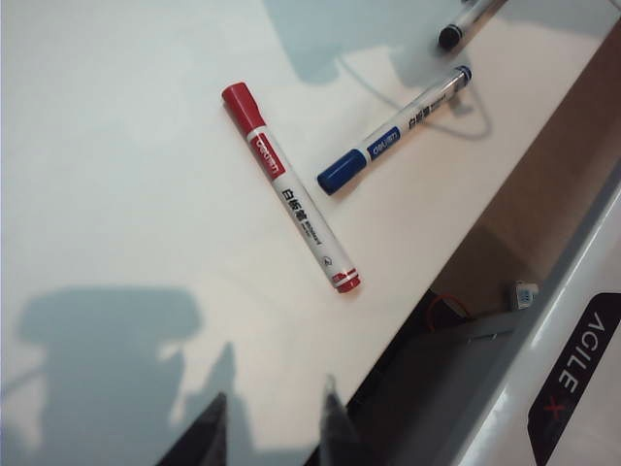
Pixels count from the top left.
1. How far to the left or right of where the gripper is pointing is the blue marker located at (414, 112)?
Right: 2.8 inches
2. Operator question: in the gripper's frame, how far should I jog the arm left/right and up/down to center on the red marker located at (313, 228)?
Right: 0.2 inches, then down: 1.8 inches
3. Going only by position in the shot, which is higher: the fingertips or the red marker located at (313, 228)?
The red marker located at (313, 228)
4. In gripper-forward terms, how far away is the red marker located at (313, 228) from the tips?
About 6.5 inches
